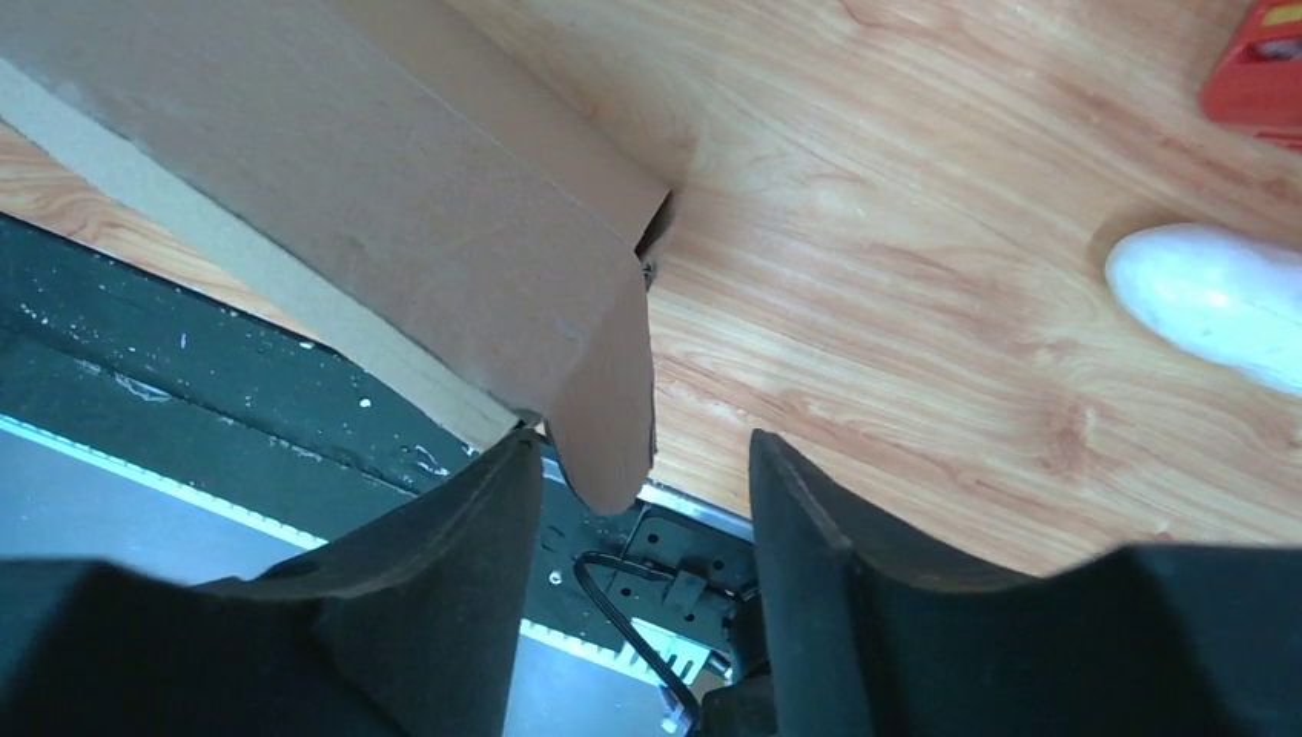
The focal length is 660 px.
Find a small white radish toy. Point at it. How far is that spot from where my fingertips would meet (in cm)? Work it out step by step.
Where the fingertips would meet: pixel (618, 444), depth ≈ 14.9 cm
Small white radish toy: pixel (1204, 283), depth ≈ 27.3 cm
Ahead = object depth - fingertip depth = 27.3 - 14.9 = 12.4 cm
Right of the fingertips ≈ 24.1 cm
Down from the fingertips ≈ -5.2 cm
Distance = √(ahead² + right² + down²) = √(12.4² + 24.1² + (-5.2)²) = 27.6 cm
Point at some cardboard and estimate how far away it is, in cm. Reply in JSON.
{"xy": [309, 185], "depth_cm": 14.7}
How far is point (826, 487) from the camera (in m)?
0.10
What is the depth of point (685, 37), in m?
0.29
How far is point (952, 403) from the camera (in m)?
0.34
